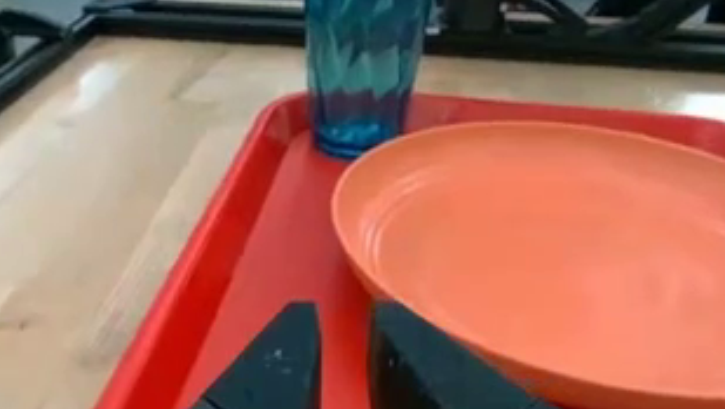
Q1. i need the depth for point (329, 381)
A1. 31.9 cm.

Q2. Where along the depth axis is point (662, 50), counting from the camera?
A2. 73.0 cm.

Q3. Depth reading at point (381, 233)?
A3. 39.9 cm.

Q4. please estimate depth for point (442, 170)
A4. 45.7 cm.

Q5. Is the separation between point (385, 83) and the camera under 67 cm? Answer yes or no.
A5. Yes.

